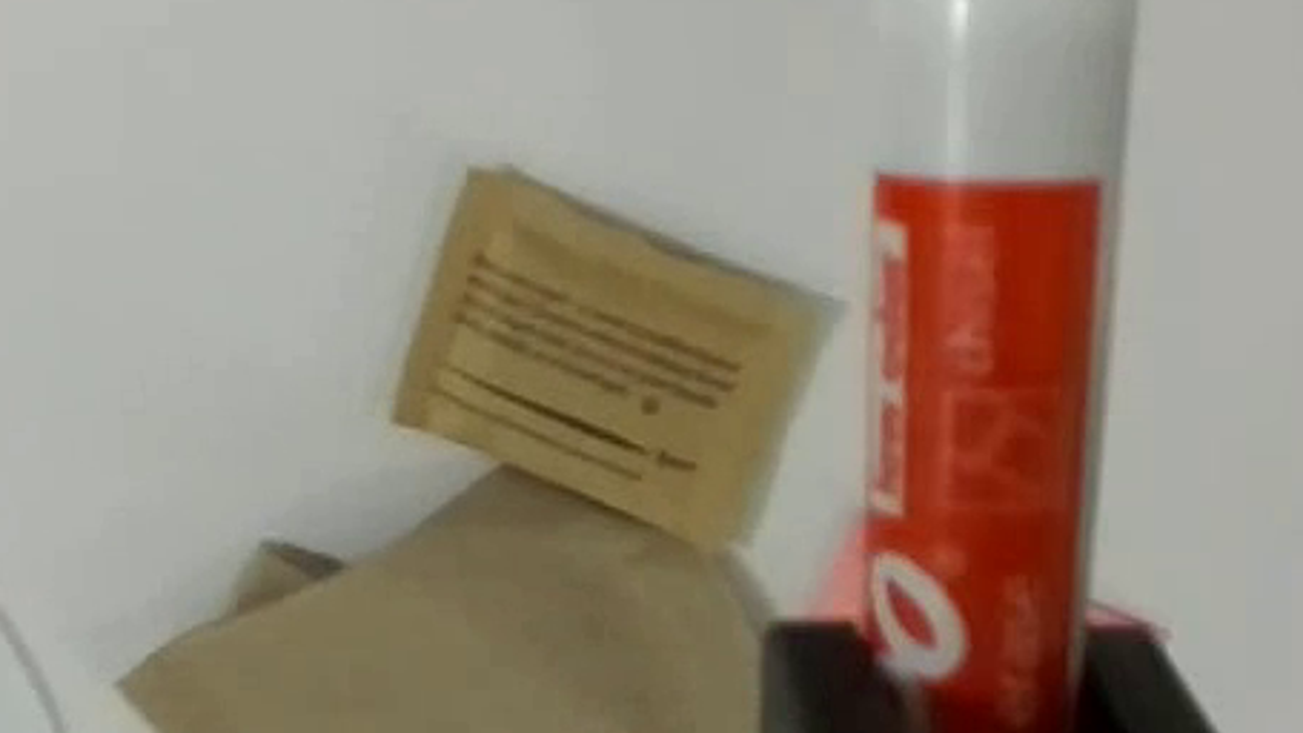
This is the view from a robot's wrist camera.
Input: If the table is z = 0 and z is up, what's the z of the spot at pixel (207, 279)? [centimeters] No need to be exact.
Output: 0
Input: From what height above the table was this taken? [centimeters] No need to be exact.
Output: 35
